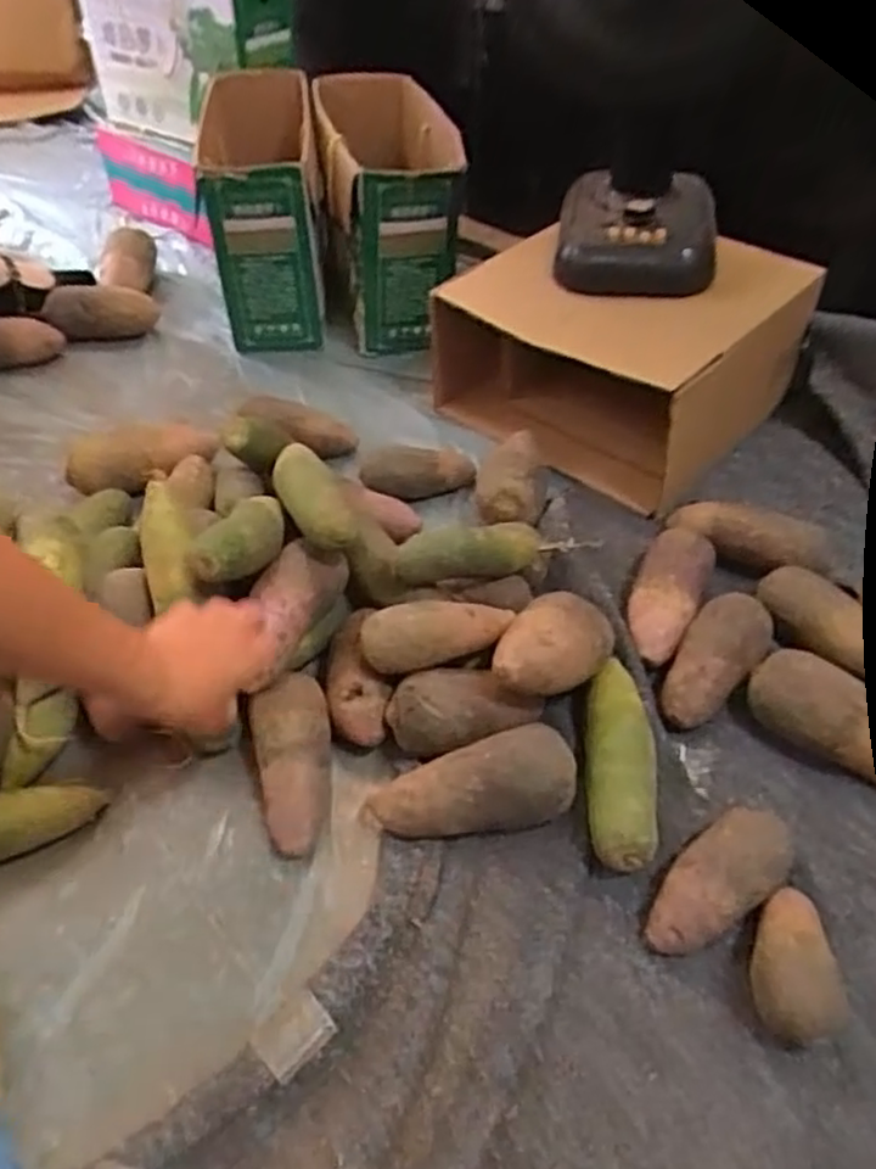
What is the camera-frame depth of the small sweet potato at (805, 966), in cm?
61.3
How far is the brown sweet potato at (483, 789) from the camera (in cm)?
69.6
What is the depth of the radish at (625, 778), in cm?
71.2
